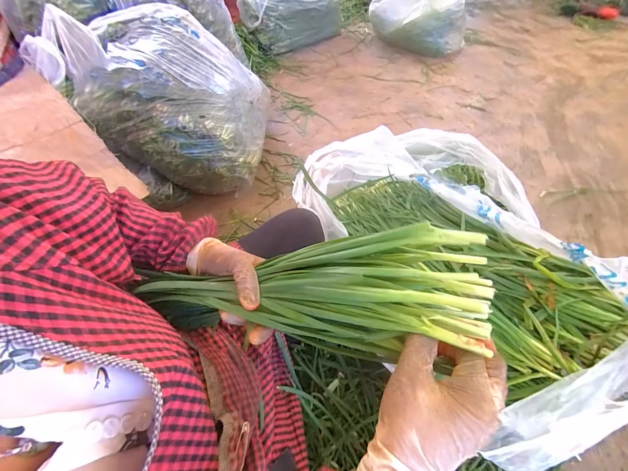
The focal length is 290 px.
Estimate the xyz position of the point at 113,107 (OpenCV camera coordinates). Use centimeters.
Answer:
(-61.2, -39.0, 89.4)

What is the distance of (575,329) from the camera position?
452 millimetres

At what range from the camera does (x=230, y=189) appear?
1.157m

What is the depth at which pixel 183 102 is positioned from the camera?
3.107ft

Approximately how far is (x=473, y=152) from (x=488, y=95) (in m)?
1.067

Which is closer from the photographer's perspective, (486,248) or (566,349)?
(566,349)

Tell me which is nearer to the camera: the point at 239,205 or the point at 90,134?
the point at 90,134

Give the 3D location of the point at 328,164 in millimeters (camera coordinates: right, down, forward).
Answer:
(30, -154, 634)

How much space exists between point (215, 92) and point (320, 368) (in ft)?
3.180

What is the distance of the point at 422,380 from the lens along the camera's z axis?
224mm

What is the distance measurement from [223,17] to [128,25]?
573mm

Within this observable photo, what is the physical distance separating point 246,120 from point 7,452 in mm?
1109

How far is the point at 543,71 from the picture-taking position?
1842 millimetres

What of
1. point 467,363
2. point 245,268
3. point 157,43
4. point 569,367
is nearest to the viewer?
point 467,363

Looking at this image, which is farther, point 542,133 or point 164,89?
point 542,133

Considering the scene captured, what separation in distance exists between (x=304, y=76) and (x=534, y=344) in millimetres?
1839

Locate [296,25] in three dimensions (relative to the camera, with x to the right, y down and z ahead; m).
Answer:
(-0.112, -1.329, 1.864)

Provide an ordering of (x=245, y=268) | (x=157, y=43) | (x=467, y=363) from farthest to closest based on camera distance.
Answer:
(x=157, y=43) > (x=245, y=268) > (x=467, y=363)

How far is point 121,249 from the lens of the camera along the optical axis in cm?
33.8

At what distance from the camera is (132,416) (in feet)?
0.749

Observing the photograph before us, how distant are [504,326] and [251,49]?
2.176 m

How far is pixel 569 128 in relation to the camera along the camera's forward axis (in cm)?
151.7

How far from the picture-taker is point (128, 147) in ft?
3.257
